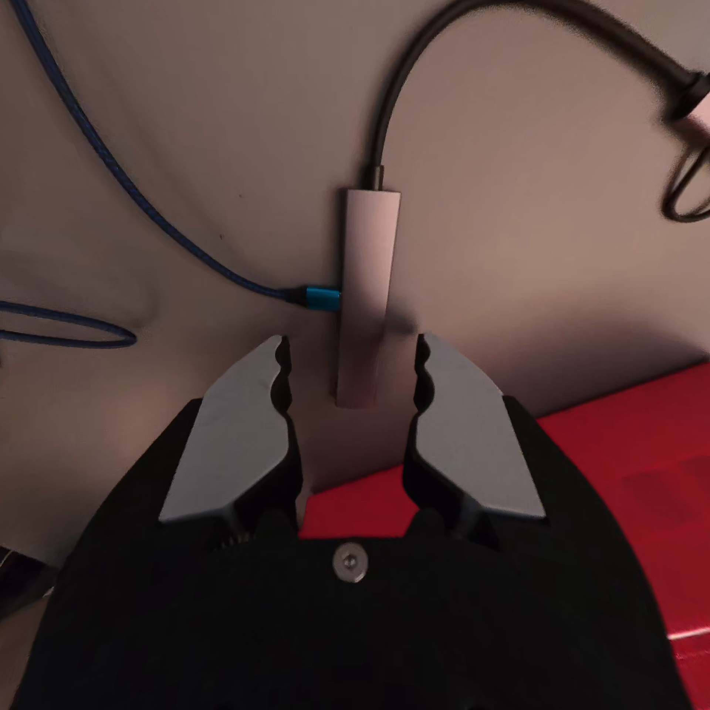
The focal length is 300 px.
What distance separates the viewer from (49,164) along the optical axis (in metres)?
0.104

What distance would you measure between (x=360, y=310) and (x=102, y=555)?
0.109 meters

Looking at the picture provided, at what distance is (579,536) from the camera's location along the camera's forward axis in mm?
57

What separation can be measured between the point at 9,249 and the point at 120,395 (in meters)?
0.075

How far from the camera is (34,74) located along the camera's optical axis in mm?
92

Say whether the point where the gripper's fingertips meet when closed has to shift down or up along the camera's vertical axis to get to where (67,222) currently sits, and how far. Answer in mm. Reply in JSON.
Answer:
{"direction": "up", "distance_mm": 43}

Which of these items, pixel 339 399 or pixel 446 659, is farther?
pixel 339 399

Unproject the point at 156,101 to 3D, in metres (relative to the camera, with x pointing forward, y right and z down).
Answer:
(0.097, -0.065, -0.083)

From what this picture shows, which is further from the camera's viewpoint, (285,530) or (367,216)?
(367,216)

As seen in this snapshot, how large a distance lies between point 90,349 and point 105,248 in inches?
2.07

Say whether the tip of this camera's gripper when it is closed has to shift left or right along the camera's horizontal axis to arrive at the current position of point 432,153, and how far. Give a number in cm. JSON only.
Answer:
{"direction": "right", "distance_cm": 3.0}

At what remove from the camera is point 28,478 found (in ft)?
0.601

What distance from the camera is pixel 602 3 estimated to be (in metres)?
0.093

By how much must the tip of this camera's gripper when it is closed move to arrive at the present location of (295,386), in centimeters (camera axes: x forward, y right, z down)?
(1.7, -3.1, 2.4)

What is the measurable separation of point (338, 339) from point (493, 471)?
0.313 ft

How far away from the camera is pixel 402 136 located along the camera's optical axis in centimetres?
10.7

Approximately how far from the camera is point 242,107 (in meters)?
0.100

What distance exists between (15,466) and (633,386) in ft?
1.222

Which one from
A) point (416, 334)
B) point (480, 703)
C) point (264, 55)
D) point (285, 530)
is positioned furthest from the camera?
point (416, 334)

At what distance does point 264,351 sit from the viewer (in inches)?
4.49

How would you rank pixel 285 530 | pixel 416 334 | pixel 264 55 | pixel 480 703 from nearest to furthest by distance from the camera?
pixel 480 703
pixel 285 530
pixel 264 55
pixel 416 334

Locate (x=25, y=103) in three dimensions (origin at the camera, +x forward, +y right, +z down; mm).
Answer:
(95, -105, -80)

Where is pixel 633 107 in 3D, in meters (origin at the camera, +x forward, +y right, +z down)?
(0.107, 0.100, -0.089)

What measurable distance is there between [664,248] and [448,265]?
0.327ft

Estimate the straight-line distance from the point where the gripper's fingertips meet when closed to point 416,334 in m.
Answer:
0.033

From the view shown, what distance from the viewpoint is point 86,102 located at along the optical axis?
0.315 ft

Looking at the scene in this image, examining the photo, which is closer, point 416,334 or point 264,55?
point 264,55
